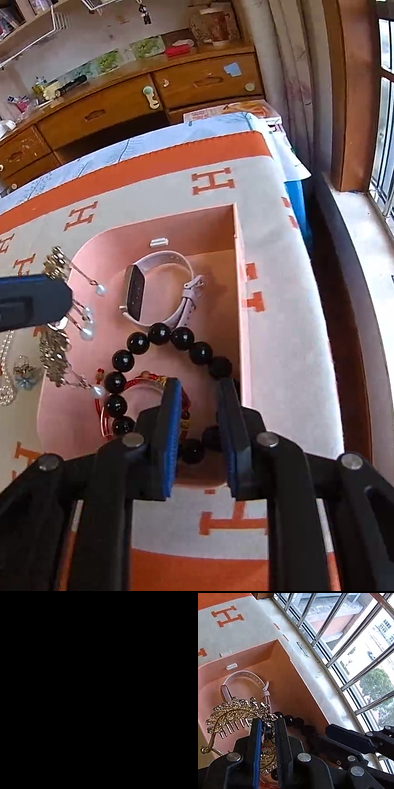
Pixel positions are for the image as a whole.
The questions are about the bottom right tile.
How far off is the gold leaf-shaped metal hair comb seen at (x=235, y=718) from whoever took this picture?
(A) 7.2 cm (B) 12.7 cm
B

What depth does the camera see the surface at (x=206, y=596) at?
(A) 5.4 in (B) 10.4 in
B

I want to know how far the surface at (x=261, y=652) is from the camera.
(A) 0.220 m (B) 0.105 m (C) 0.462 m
A

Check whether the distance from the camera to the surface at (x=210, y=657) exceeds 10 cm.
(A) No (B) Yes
B

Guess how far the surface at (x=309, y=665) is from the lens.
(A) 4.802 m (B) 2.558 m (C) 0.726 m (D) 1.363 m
C

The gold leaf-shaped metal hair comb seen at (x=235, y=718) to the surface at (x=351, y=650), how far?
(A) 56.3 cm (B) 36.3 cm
A

